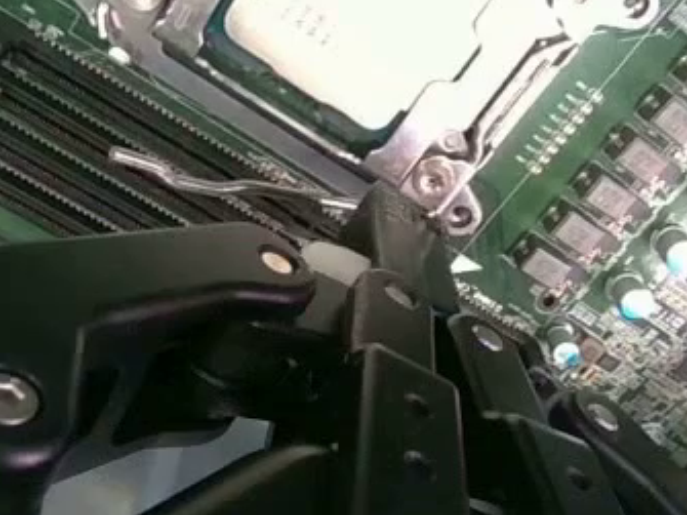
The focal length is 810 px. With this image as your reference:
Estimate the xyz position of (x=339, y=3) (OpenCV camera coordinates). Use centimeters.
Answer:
(-0.1, -4.9, 15.7)

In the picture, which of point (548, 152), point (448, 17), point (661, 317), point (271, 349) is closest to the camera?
point (271, 349)

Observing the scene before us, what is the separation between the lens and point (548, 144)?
0.179 m

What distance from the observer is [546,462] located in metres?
0.094

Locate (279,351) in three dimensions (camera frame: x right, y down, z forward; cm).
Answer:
(-0.9, 1.3, 11.0)

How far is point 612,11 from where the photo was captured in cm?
16.5

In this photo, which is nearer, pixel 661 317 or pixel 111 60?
pixel 111 60

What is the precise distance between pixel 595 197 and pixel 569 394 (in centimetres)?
6.8

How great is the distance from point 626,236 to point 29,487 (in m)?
0.155

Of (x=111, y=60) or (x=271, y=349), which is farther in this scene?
(x=111, y=60)

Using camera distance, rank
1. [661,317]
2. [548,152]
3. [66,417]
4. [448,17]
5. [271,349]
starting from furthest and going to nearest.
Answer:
[661,317]
[548,152]
[448,17]
[271,349]
[66,417]

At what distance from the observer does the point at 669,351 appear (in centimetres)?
20.7

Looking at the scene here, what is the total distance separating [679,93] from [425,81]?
0.056 meters

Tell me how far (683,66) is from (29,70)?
0.443 ft

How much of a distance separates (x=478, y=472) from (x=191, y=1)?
0.105 meters

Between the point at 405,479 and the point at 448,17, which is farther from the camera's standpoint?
the point at 448,17

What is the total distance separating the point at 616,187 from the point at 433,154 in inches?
1.58

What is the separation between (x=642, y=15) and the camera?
16.6 cm

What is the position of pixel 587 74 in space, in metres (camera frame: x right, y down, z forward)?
(0.051, -0.038, 0.173)

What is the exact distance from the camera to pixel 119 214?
0.600 feet

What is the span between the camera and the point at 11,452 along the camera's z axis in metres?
0.066

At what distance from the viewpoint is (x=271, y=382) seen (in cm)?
11.2

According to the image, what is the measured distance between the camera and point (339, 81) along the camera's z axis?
164mm
